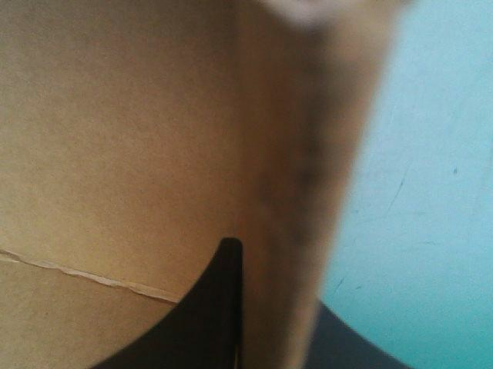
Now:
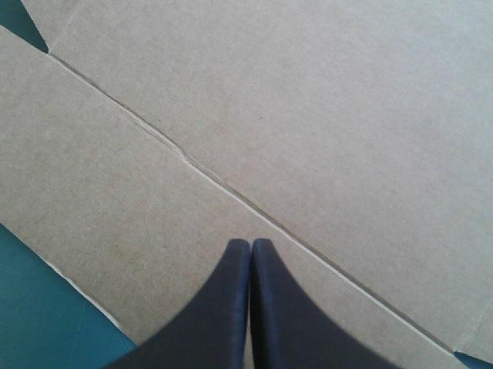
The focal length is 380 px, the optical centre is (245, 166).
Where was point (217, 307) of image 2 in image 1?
on the gripper
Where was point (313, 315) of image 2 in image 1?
on the gripper
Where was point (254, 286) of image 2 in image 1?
on the gripper
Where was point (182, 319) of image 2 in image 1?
on the gripper
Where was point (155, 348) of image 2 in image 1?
on the gripper
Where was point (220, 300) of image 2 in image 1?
on the gripper
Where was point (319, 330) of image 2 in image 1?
on the gripper
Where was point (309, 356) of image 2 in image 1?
on the gripper
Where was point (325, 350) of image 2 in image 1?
on the gripper
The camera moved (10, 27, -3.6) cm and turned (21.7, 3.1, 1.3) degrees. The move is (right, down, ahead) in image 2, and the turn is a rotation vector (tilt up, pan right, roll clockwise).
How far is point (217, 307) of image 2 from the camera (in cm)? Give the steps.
In image 1: it moves with the camera, so can't triangulate
Estimated depth ~ 8.0 cm
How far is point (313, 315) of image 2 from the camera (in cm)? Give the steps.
In image 1: it moves with the camera, so can't triangulate
Estimated depth ~ 7.8 cm
